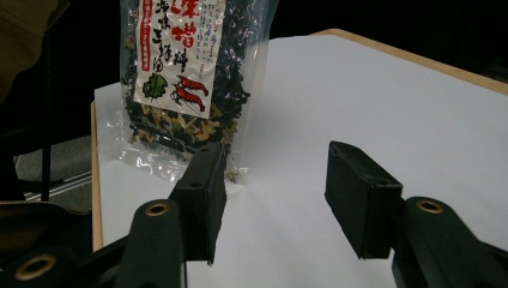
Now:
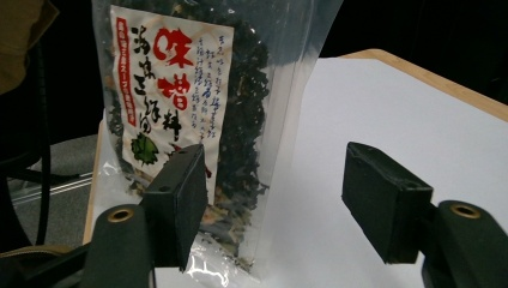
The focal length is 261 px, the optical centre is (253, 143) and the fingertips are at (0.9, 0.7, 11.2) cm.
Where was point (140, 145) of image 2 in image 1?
[151, 84]
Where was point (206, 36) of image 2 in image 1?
out of view
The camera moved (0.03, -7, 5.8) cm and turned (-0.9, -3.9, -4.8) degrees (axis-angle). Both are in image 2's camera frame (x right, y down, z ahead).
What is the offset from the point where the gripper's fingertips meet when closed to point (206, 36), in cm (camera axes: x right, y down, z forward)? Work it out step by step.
Same point in image 1: out of view, so can't triangulate
Depth ≈ 16.2 cm
Right of the camera = (x - centre x) × depth / focal length = (206 - 253) × 16.2 / 261 = -2.9 cm
Down from the camera = (y - centre y) × depth / focal length = (36 - 143) × 16.2 / 261 = -6.6 cm
From the fingertips = (right, down, depth) - fingertips = (-2.9, -6.6, 16.2) - (0.9, 0.7, 11.2) = (-3.8, -7.3, 5.0) cm
Between the fingers? no
